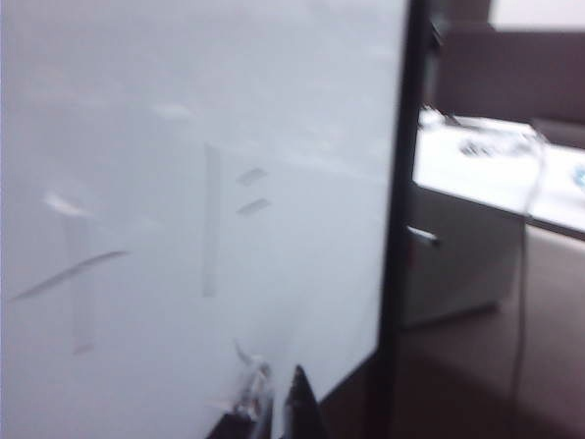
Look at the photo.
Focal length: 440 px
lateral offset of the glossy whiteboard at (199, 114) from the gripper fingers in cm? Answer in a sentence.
The off-center distance of the glossy whiteboard at (199, 114) from the gripper centerline is 8.0 centimeters to the left.
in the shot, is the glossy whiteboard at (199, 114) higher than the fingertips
Yes.
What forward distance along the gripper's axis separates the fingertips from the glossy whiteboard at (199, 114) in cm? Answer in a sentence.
Counting only the direction the gripper points, the glossy whiteboard at (199, 114) is ahead of the jaw tips by 24.3 centimeters.
